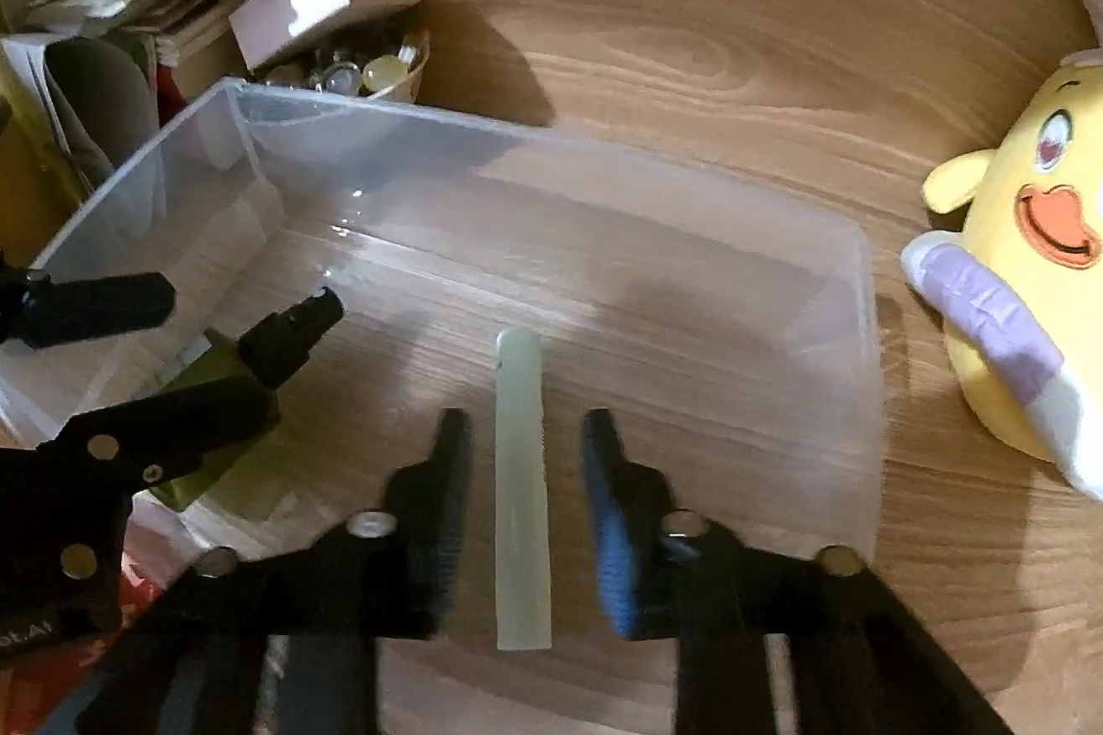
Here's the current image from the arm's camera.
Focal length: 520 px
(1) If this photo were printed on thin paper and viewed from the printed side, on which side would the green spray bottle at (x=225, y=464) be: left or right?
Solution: left
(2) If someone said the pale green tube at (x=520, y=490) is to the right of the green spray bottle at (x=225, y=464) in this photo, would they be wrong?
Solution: no
